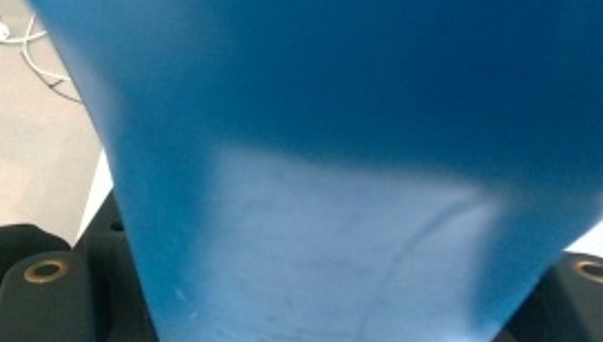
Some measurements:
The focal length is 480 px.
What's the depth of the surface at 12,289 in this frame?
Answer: Estimated at 6.6 cm.
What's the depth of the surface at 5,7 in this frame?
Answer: Estimated at 158.1 cm.
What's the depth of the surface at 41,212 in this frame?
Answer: Estimated at 106.8 cm.
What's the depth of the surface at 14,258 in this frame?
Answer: Estimated at 39.0 cm.
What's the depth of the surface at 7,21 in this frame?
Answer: Estimated at 152.9 cm.
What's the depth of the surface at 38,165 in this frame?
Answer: Estimated at 115.0 cm.
